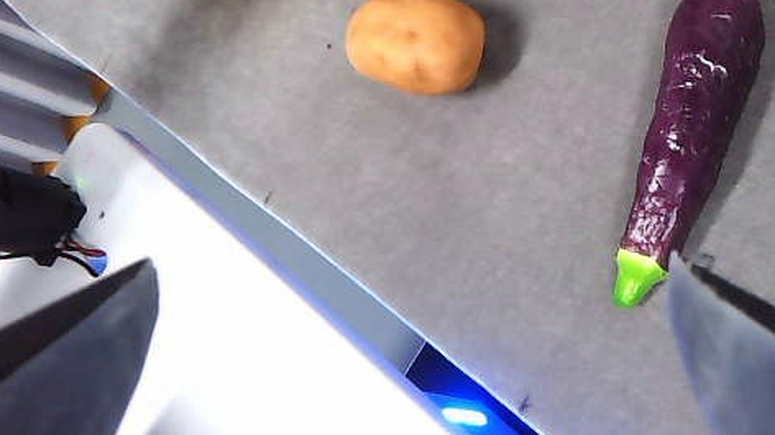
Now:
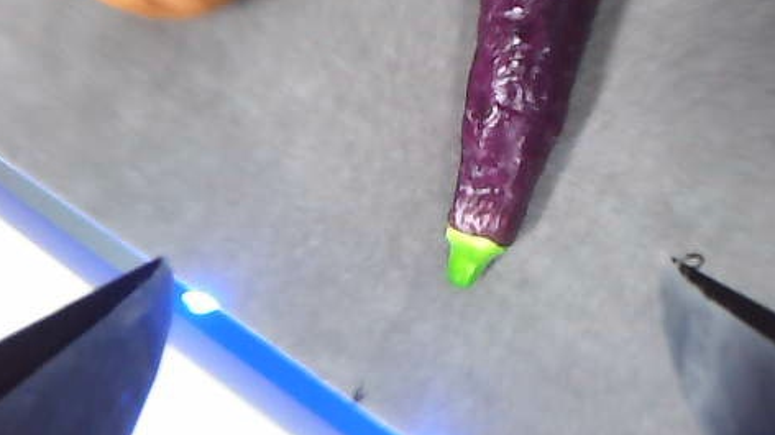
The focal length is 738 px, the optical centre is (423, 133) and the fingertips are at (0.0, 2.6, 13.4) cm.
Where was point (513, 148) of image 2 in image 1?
[678, 184]
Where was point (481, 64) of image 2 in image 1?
[658, 122]
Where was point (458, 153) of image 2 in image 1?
[631, 198]
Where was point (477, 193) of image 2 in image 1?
[646, 221]
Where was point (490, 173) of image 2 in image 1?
[658, 203]
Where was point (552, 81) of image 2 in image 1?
[711, 138]
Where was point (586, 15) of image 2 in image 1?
[739, 100]
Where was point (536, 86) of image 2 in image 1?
[698, 140]
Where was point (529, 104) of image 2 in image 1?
[692, 153]
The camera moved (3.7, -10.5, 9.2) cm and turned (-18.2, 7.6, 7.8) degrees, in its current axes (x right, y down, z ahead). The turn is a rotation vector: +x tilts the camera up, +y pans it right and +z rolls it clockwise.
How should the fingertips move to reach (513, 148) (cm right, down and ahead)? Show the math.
Same point in image 1: (678, 184)
Lens distortion: small
With the camera's turn undone = (678, 184) rotated by (18.2, -7.6, -7.8) degrees = (568, -81)
Parallax in y = -81 - 148 = -229 px
Pixels from centre = -81 - 133 = -214 px
Depth = (focal length · move down - pixels from centre · move ahead) / parallax = (738 · (-10.5) - (-214) · 9.2) / (-229) = (-7749 - (-1968.8)) / (-229) = -5780.2 / (-229) = 25.2 cm
Right of the camera = (x - centre x) · depth / focal length = (513 - 423) · 25.2 / 738 = 3.1 cm
Down from the camera = (y - centre y) · depth / focal length = (148 - 133) · 25.2 / 738 = 0.5 cm
From the fingertips = (right, down, depth) - fingertips = (3.1, 0.5, 25.2) - (0.0, 2.6, 13.4) = (3.1, -2.1, 11.8) cm
Between the fingers? no
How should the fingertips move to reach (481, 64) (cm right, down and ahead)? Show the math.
Same point in image 1: (658, 122)
Lens distortion: small
With the camera's turn undone = (658, 122) rotated by (18.2, -7.6, -7.8) degrees = (545, -144)
Parallax in y = -144 - 64 = -208 px
Pixels from centre = -144 - 133 = -277 px
Depth = (focal length · move down - pixels from centre · move ahead) / parallax = (738 · (-10.5) - (-277) · 9.2) / (-208) = (-7749 - (-2548.4)) / (-208) = -5200.6 / (-208) = 25.0 cm
Right of the camera = (x - centre x) · depth / focal length = (481 - 423) · 25.0 / 738 = 2.0 cm
Down from the camera = (y - centre y) · depth / focal length = (64 - 133) · 25.0 / 738 = -2.3 cm
From the fingertips = (right, down, depth) - fingertips = (2.0, -2.3, 25.0) - (0.0, 2.6, 13.4) = (2.0, -4.9, 11.6) cm
Between the fingers? no
